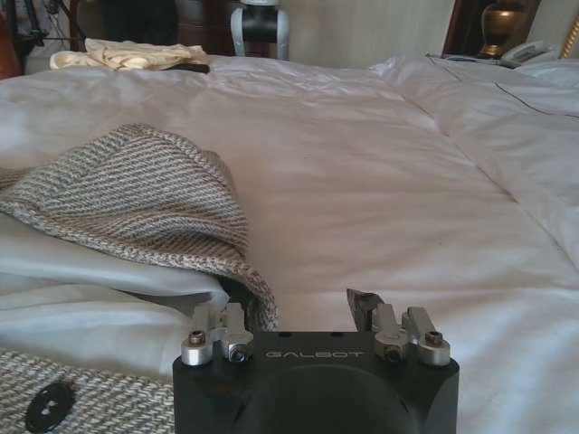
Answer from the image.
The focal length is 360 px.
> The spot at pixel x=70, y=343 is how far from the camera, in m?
0.219 metres
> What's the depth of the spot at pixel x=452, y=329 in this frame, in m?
0.274 metres
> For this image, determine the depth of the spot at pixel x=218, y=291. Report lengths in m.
0.257 metres
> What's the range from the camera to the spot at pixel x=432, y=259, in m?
0.345 metres
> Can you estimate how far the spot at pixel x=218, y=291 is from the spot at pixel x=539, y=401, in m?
0.224 metres
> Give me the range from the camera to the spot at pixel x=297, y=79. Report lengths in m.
1.220 metres
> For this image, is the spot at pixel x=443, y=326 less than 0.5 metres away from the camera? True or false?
True
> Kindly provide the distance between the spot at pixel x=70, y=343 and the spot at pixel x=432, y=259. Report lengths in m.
0.308 metres
